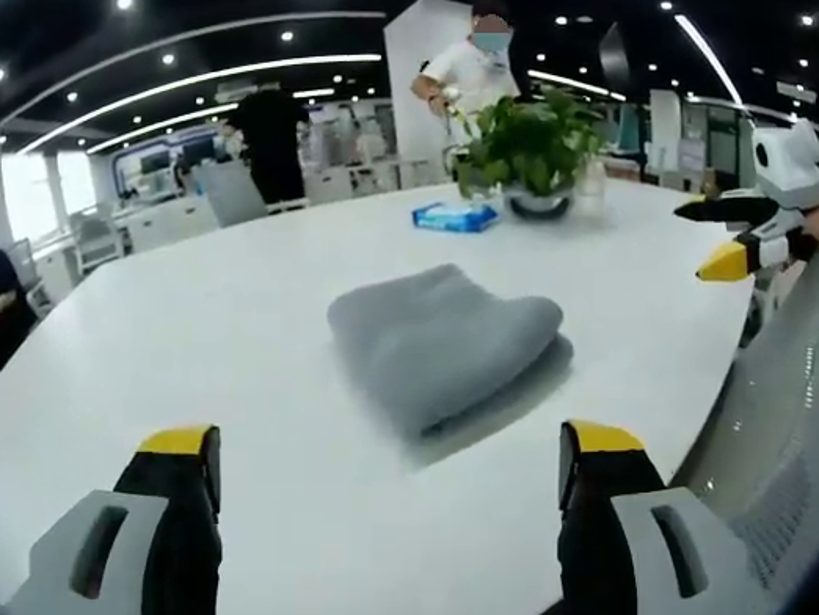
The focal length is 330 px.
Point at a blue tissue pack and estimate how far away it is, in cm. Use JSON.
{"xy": [463, 218], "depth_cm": 65.1}
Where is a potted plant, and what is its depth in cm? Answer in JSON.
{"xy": [531, 149], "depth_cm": 59.9}
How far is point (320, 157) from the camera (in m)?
3.274
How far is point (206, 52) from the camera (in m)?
3.021
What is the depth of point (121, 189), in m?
3.998
